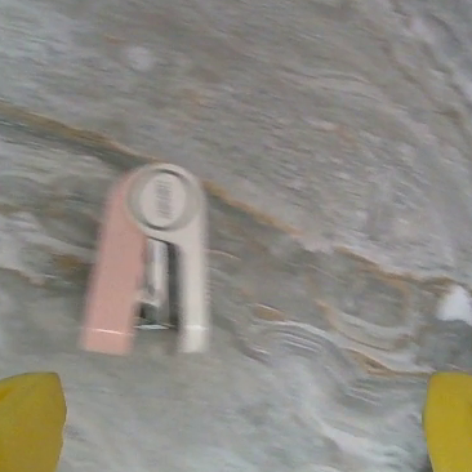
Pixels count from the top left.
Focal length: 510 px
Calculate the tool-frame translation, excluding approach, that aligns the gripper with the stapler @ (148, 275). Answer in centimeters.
left 3.2 / down 2.2

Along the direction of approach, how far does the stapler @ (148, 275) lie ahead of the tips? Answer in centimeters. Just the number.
7.7

